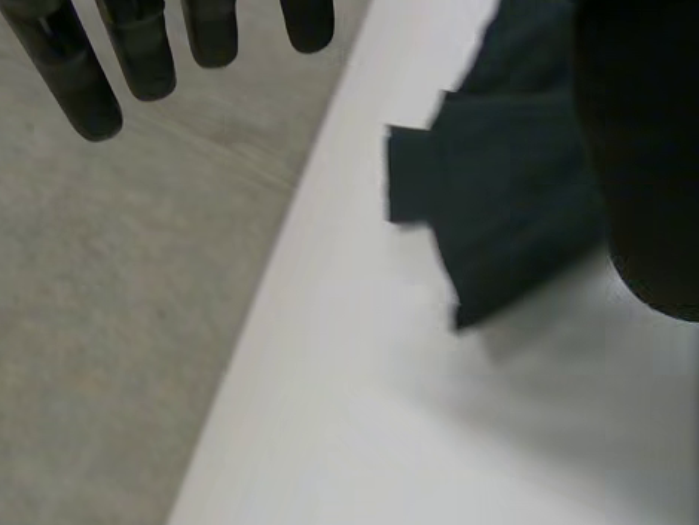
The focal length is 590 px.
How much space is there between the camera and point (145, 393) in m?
0.67

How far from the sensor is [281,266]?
69.4 centimetres

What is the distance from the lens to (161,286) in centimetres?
68.0

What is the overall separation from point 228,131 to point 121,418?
1.196 ft

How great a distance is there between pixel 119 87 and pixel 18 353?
0.32m

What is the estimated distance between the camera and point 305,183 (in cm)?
73.8

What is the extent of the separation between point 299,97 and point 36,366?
45.1cm

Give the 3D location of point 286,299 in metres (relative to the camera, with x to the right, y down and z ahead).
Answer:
(-0.071, 0.041, 0.648)

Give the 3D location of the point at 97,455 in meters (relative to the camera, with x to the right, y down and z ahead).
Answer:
(-0.288, 0.221, 0.651)

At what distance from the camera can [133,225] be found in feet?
2.18

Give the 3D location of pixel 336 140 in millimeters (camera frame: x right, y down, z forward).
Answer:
(-16, -148, 710)

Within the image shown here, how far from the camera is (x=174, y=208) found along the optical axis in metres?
0.69

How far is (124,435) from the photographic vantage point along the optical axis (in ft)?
2.17

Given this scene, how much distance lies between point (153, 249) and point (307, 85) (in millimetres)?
289

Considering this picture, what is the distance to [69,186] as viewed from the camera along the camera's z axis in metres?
0.63

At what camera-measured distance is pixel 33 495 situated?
62.1cm

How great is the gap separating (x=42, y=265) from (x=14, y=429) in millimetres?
180

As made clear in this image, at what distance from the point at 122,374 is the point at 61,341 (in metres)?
0.08
